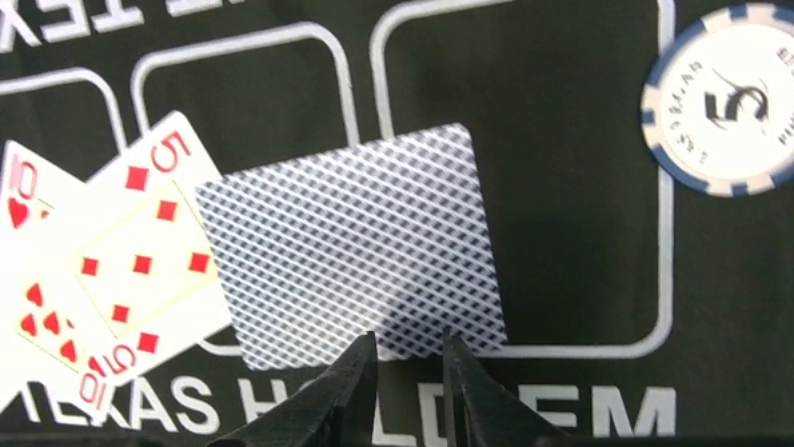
If a robot mixed up left and right and fetched what it thought was the left one of the blue-edged chip located at (742, 96) and the club card located at (344, 243) in this image, which would it bring, the club card located at (344, 243) or the blue-edged chip located at (742, 96)?
1) the blue-edged chip
2) the club card
1

Which way should the blue-edged chip located at (742, 96) be pushed to move it toward the middle of the photo, left or right?
1) left
2) right
1

A horizontal line sweeps down the photo from the top edge. Which of the club card located at (344, 243) or the blue-edged chip located at (742, 96) does it touch first?
1) the blue-edged chip
2) the club card
1

